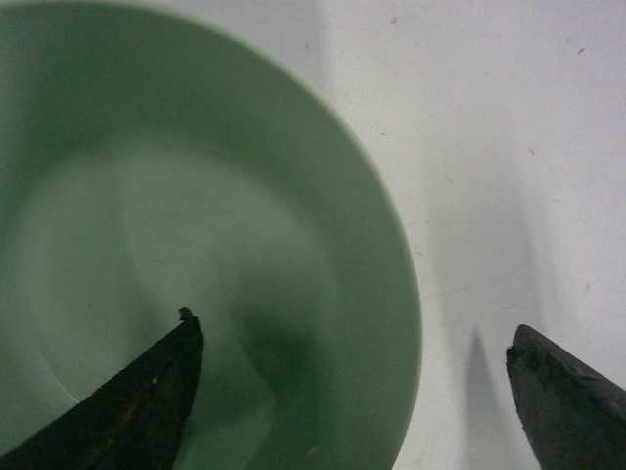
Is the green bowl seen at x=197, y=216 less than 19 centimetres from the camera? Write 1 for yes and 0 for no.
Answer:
1
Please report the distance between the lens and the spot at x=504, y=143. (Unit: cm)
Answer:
Approximately 12.4 centimetres.
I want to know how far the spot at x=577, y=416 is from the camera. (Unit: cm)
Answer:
7.6 centimetres or so.
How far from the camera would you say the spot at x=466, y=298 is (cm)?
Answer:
About 12.0 centimetres.
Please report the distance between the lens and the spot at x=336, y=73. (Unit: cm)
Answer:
The camera is 12.3 centimetres from the spot at x=336, y=73.
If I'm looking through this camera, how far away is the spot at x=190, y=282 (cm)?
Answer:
That's 11.1 centimetres.
